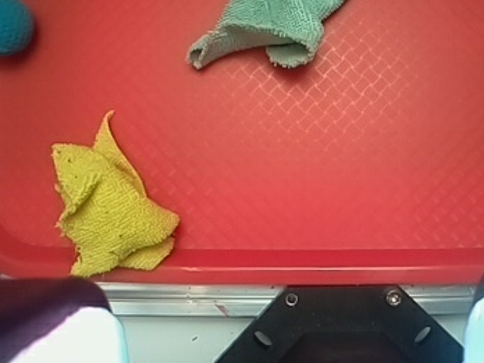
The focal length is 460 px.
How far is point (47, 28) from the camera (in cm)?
30.7
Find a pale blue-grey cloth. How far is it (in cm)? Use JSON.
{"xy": [273, 17], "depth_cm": 27.6}
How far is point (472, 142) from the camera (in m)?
0.29
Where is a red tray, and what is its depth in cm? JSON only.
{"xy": [412, 202], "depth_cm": 28.9}
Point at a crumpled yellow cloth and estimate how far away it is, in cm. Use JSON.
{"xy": [107, 202], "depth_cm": 24.5}
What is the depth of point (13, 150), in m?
0.30
